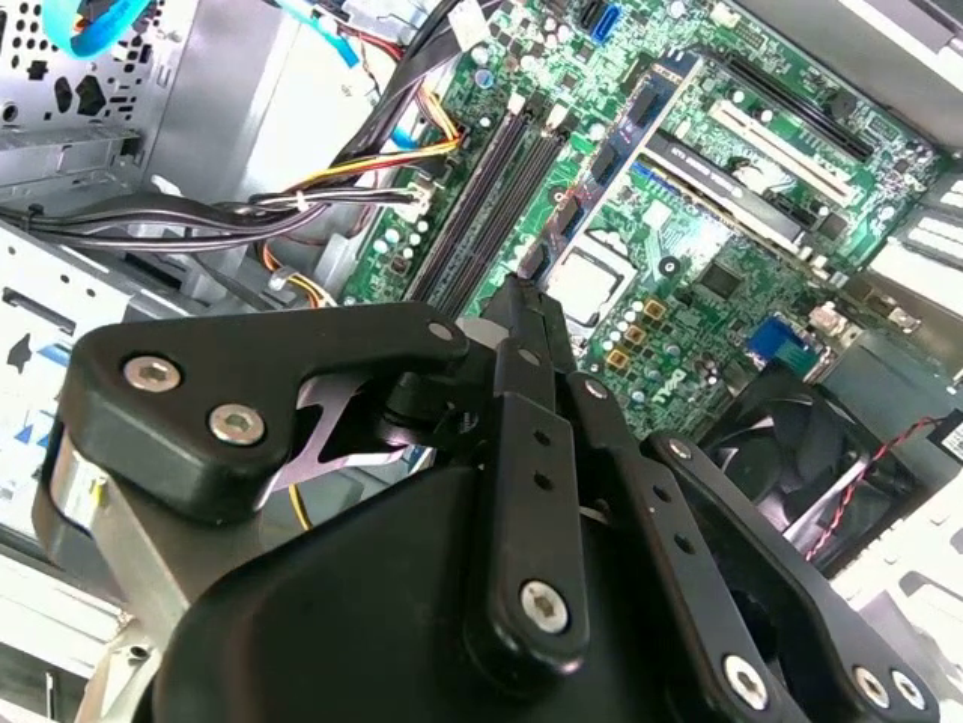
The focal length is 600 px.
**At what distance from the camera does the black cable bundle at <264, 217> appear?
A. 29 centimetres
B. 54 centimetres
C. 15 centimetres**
A

